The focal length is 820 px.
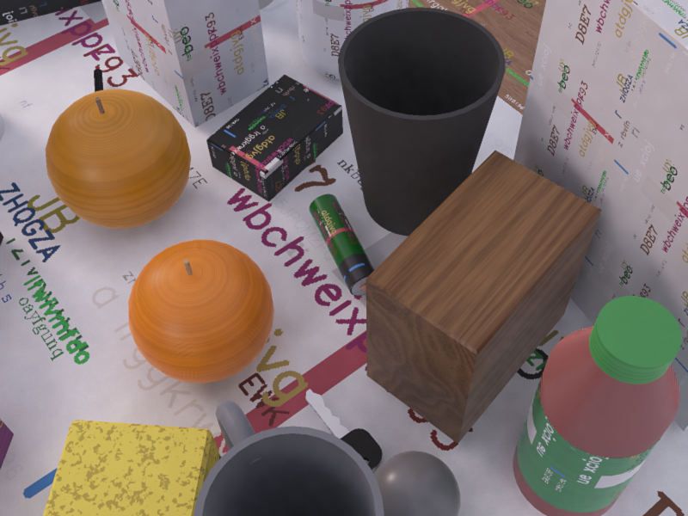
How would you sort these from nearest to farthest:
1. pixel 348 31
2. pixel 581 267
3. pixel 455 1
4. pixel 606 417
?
pixel 606 417
pixel 581 267
pixel 348 31
pixel 455 1

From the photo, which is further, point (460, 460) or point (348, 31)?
point (348, 31)

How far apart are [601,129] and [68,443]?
287 millimetres

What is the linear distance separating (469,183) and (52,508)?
0.243m

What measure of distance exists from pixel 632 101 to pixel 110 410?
0.298 m

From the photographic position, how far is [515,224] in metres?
0.377

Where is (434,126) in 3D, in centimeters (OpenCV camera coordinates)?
(4.4, -6.4, 40.2)

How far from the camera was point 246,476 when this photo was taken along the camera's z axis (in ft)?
1.086

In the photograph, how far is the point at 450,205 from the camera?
385mm

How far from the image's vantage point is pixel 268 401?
1.422ft

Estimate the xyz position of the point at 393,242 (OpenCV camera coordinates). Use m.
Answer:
(0.030, -0.009, 0.492)

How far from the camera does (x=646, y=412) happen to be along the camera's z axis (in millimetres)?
309

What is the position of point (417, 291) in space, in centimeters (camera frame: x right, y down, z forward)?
(3.2, 1.5, 35.8)

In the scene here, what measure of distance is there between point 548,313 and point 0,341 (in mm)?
300

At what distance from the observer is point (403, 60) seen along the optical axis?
18.40 inches

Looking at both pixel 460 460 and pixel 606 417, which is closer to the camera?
pixel 606 417

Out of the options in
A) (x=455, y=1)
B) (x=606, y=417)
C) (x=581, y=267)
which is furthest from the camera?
(x=455, y=1)

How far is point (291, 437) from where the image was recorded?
1.041ft

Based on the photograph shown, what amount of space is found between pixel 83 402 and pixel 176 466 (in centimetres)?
8.7

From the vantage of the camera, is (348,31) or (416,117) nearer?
(416,117)

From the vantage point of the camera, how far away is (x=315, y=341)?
453 millimetres

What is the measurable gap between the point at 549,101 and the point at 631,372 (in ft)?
0.529

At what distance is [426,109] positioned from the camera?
49.2 centimetres
